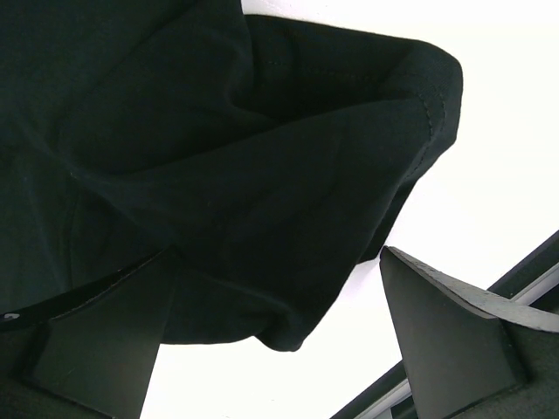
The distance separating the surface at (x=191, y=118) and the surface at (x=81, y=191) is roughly 6.7 cm.
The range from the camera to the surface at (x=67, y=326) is 7.4 cm.
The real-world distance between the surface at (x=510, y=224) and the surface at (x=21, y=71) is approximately 18.1 cm.
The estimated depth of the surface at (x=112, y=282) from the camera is 10.2 cm.
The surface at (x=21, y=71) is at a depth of 9.9 cm.
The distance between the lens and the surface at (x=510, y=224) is 14.0 cm.
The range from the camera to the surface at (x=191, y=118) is 10.2 cm.
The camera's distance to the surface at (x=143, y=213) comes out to 12.3 cm.
